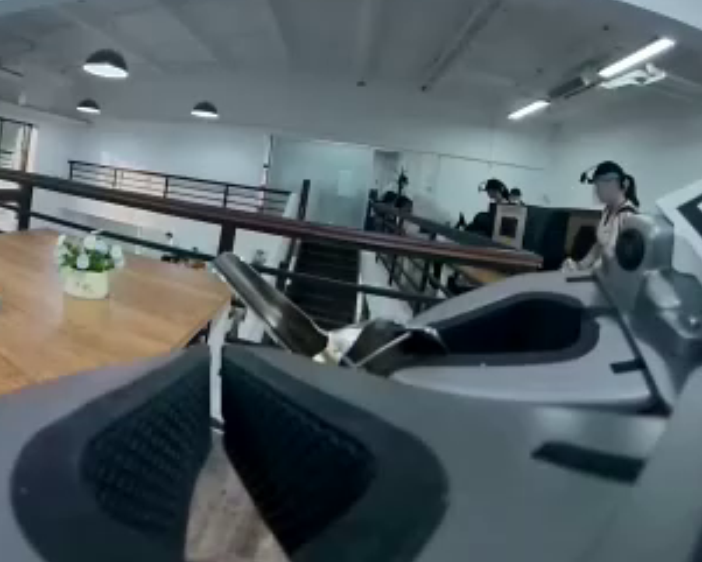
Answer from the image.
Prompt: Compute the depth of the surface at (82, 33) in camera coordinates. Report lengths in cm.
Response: It's 286.4 centimetres away.

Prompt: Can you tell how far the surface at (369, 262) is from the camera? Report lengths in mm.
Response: 4846 millimetres.

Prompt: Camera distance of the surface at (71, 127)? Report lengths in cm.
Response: 411.1 centimetres or so.

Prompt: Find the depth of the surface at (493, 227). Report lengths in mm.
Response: That's 2336 millimetres.

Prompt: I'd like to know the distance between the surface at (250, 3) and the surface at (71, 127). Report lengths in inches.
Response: Estimated: 152.6 inches.

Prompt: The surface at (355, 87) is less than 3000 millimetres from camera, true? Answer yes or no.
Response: no

